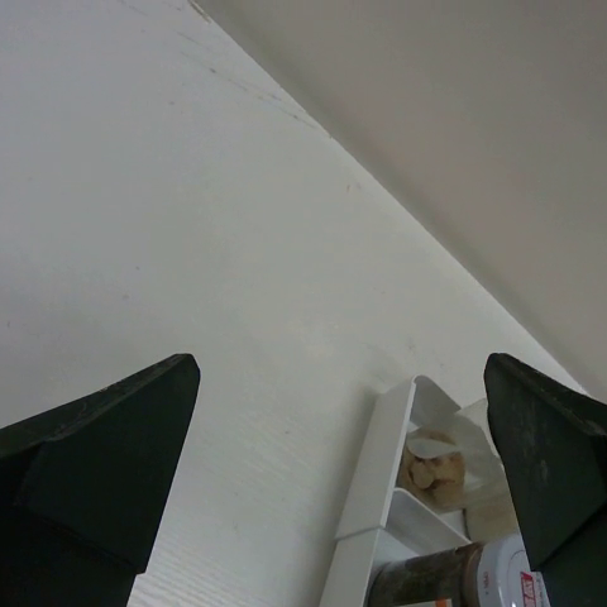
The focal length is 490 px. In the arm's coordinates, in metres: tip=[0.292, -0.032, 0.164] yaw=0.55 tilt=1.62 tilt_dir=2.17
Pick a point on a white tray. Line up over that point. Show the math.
White tray: pixel (407, 527)
Where the gripper would land: (127, 508)
Gap right in the image ≈ 0.177 m
Gap up in the image ≈ 0.030 m (as if seen from straight overhead; perspective puts the point's pixel below the landing spot)
Image right, in the arm's axes = (cos(yaw), sin(yaw)) = (cos(0.55), sin(0.55)) = (0.853, 0.523)
Image up, in the arm's axes = (-sin(yaw), cos(yaw)) = (-0.523, 0.853)
Move = gap right * image right + gap up * image up = 0.177 * (0.853, 0.523) + 0.030 * (-0.523, 0.853) = (0.135, 0.118) m
New position = tip + move = (0.292, -0.032) + (0.135, 0.118) = (0.427, 0.086) m
Distance to move = sqrt(0.135^2 + 0.118^2) = 0.179 m
Lined up before moving (within 0.02 m)? 0.179 >= 0.02, so no
